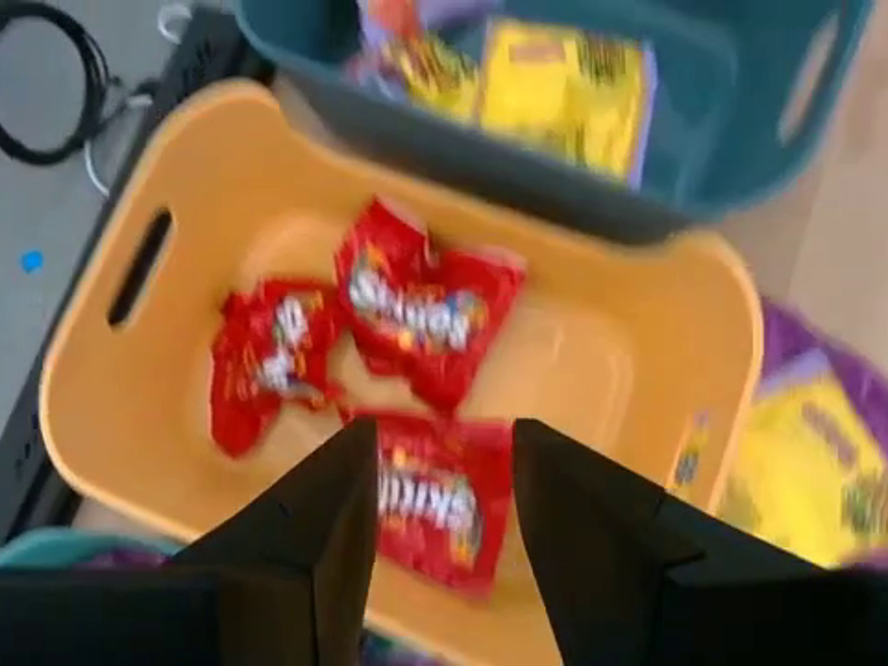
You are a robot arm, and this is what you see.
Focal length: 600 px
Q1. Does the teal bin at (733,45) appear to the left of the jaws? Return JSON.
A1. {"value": false}

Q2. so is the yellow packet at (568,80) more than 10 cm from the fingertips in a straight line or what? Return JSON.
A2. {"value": true}

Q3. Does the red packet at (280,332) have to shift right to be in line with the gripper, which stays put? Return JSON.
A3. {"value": true}

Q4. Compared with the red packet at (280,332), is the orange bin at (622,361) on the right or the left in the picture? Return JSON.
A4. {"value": "right"}

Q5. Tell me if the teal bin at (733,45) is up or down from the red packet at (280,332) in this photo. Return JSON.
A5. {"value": "up"}

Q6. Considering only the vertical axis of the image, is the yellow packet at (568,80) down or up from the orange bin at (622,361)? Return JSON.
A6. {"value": "up"}

